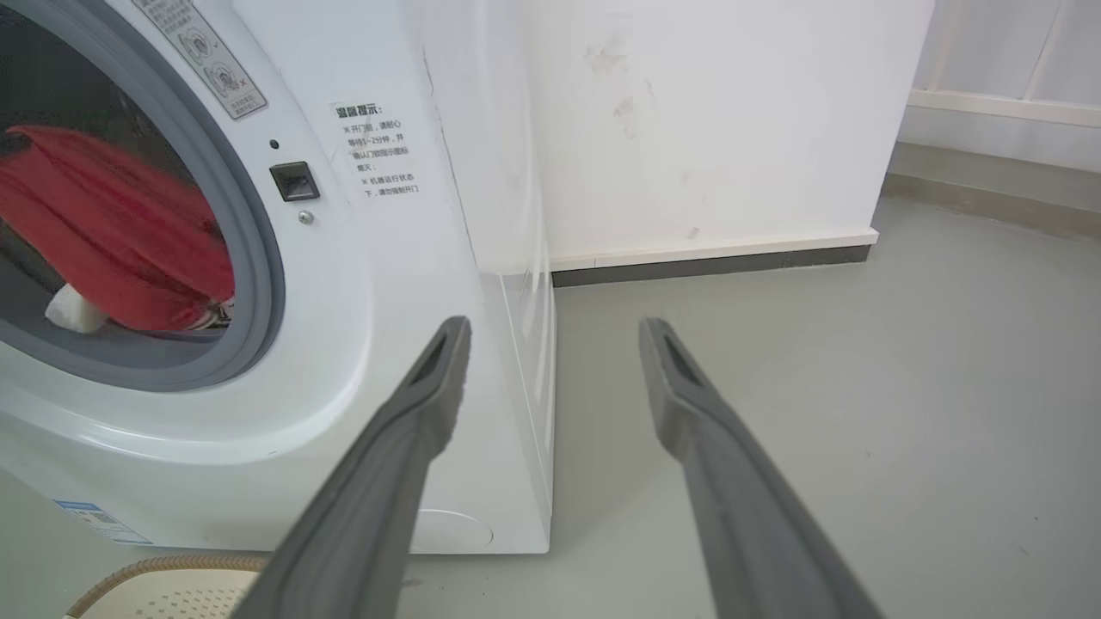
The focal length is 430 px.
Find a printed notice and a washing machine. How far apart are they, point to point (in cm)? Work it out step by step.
Printed notice: pixel (372, 130), depth ~ 21.6 cm
Washing machine: pixel (334, 110), depth ~ 21.1 cm
Difference in the image plane ~ 1.9 cm
Depth difference = 21.6 - 21.1 = 0.5 cm
Straight-line distance = sqrt(difference in the image plane**2 + depth difference**2) = sqrt(1.9**2 + 0.5**2) = 2.0 cm
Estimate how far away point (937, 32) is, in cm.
107.1
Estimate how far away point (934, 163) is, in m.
1.169
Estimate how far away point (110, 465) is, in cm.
42.6
